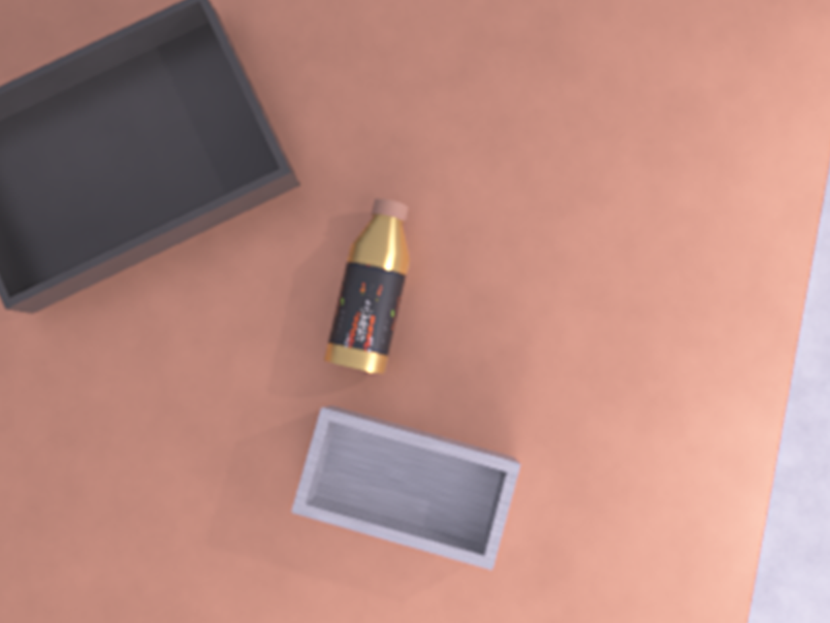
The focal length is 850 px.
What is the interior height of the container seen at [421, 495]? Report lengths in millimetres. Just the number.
53
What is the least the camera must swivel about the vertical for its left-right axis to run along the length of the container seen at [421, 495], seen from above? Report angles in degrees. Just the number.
16
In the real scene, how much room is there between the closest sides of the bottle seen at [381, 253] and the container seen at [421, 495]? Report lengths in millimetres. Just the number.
37
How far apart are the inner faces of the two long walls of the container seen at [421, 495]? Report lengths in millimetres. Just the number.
69
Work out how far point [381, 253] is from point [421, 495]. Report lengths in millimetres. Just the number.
210
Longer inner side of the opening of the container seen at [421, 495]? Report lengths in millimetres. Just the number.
149
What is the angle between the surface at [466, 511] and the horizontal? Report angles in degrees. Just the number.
0
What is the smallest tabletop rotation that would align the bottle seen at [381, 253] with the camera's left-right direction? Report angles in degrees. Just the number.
77
